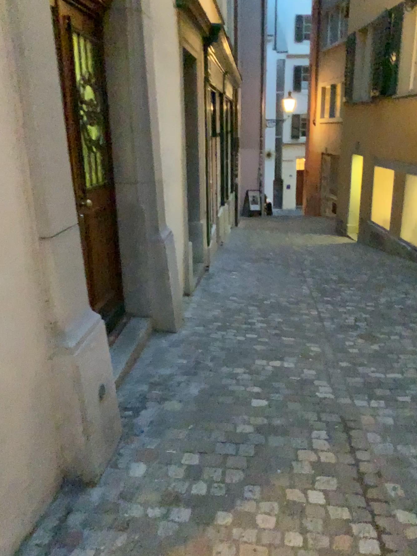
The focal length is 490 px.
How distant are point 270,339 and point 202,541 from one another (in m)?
2.38

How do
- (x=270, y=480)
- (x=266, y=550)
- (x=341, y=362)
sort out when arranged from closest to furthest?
(x=266, y=550) → (x=270, y=480) → (x=341, y=362)

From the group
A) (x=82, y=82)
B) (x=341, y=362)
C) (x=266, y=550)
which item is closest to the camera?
(x=266, y=550)

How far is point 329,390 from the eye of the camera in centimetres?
315

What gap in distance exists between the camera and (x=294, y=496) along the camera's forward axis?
6.93 feet

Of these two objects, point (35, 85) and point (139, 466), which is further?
point (139, 466)

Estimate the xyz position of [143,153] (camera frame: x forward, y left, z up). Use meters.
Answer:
(3.74, 0.49, 0.94)

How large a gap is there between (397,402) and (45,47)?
2648mm

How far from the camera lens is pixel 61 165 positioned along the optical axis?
2.03 metres

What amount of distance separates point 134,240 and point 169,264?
41cm

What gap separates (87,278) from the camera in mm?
3609

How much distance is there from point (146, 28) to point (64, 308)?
2450 millimetres

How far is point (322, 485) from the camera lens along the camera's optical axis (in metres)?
2.20

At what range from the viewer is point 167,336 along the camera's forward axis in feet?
13.2

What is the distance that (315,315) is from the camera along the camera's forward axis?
480 centimetres

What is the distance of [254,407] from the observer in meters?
2.90

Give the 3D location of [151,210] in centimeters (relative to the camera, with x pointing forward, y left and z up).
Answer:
(386, 45, 53)

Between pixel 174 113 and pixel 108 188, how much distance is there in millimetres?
1258

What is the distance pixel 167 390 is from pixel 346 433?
109 cm

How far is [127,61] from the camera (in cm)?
351

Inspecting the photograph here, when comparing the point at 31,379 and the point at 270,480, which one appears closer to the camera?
the point at 31,379

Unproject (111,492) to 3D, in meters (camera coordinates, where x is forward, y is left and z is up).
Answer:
(2.11, 0.42, -0.92)

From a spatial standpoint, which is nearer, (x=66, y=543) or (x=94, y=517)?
(x=66, y=543)
